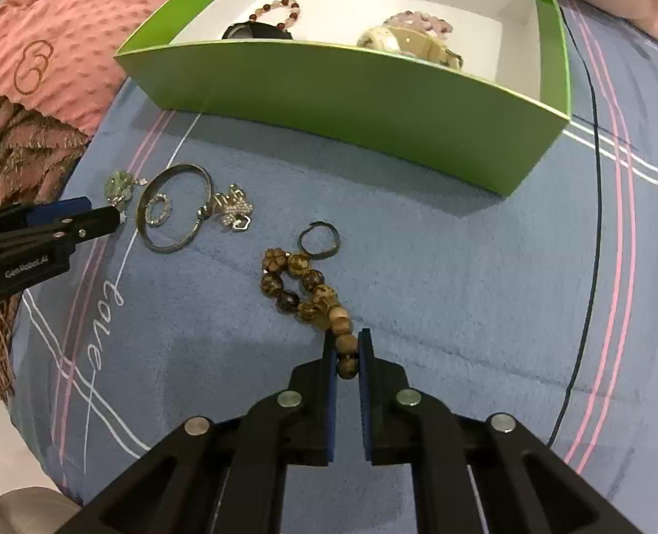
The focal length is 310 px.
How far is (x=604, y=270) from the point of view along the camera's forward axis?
0.126 metres

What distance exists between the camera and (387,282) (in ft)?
0.485

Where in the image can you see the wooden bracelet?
(305, 293)

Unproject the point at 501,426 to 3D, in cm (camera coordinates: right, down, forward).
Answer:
(4.3, 4.1, 6.0)

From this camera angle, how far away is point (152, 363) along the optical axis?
160 mm

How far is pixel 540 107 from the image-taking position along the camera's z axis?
78 millimetres

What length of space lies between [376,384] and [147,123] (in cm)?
26.3

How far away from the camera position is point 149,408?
154 mm

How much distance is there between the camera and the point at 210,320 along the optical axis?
15.9 cm

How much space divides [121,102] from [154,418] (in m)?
0.281

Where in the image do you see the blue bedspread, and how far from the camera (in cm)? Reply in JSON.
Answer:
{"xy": [503, 286], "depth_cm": 13.7}

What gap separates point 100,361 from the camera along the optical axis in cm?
16.8

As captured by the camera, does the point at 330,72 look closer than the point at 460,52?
Yes

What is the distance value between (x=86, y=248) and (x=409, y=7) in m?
0.342

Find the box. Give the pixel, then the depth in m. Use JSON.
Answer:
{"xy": [354, 87], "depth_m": 0.117}

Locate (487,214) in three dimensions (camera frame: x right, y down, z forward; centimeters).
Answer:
(8.5, -2.8, 14.6)

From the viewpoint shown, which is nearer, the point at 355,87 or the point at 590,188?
the point at 355,87

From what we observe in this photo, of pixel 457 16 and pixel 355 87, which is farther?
pixel 457 16

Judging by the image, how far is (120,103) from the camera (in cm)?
21.8

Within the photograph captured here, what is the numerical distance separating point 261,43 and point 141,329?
0.174 m
